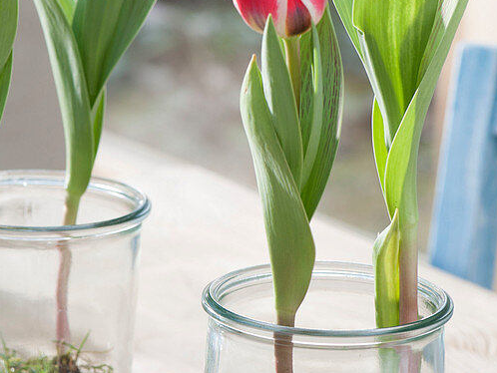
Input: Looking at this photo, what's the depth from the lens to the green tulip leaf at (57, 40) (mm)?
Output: 741
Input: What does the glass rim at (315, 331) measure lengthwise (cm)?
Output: 8.9
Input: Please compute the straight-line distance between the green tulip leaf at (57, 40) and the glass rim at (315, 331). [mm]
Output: 176
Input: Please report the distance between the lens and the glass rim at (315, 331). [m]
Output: 0.641
